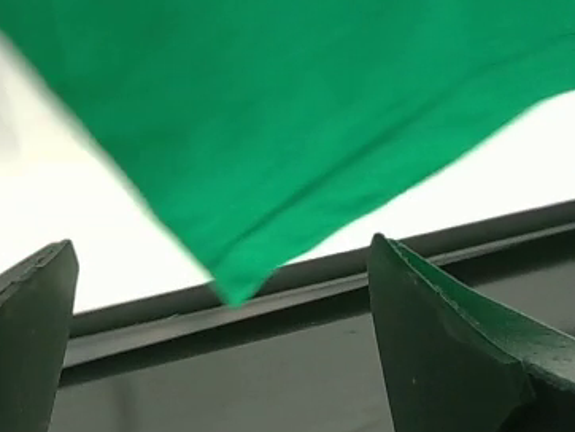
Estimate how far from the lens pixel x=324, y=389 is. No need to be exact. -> Roughly 11 inches.
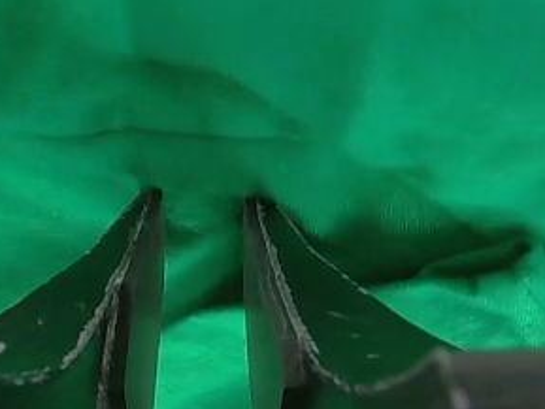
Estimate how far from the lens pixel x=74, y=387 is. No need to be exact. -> Roughly 2 inches.
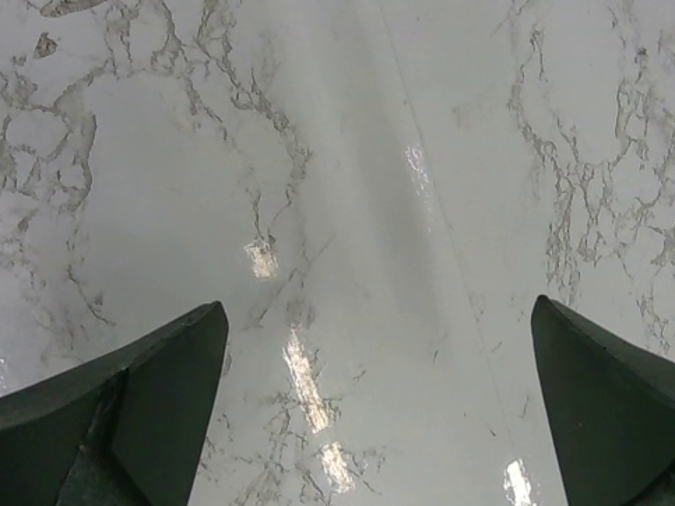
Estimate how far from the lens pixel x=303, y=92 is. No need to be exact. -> Roughly 9 inches.
